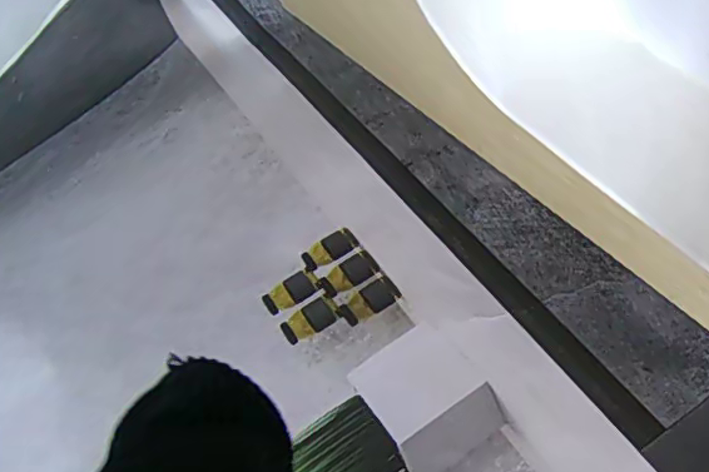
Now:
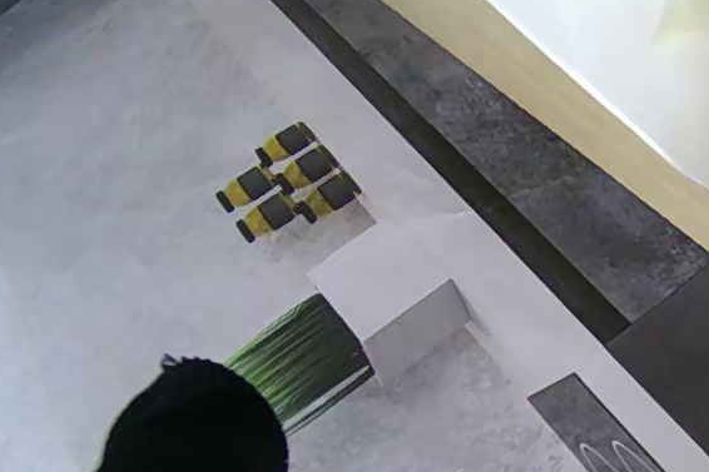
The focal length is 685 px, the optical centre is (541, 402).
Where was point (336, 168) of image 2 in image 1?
[378, 272]
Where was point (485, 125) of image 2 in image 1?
[521, 231]
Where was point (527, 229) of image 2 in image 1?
[562, 333]
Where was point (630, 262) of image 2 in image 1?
[664, 366]
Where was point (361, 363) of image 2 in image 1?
[397, 467]
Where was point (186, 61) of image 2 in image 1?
[237, 171]
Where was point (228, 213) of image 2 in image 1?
[273, 316]
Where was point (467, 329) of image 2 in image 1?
[503, 433]
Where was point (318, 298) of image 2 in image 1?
[357, 400]
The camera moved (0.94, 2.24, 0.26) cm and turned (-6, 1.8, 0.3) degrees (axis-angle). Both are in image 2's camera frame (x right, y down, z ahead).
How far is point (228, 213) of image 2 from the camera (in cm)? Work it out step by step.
Match in image 1: (273, 316)
Lens distortion: small
Corrected for the turn = (273, 316) rotated by (6, -1.8, -0.3) degrees = (242, 242)
Disparity in y = 242 - 213 = 29 px
Pixels from centre = 242 - 402 = -160 px
Depth = (focal length × move down - pixels from centre × move ahead) / disparity = (685 × 2.24 - (-160) × 0.26) / 29 = (1534.4 - (-41.6)) / 29 = 1576 / 29 = 54.3 cm
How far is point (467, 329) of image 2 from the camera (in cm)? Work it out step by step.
Match in image 1: (503, 433)
Lens distortion: small
Corrected for the turn = (503, 433) rotated by (6, -1.8, -0.3) degrees = (481, 361)
Disparity in y = 361 - 329 = 32 px
Pixels from centre = 361 - 402 = -41 px
Depth = (focal length × move down - pixels from centre × move ahead) / disparity = (685 × 2.24 - (-41) × 0.26) / 32 = (1534.4 - (-10.66)) / 32 = 1545.06 / 32 = 48.3 cm
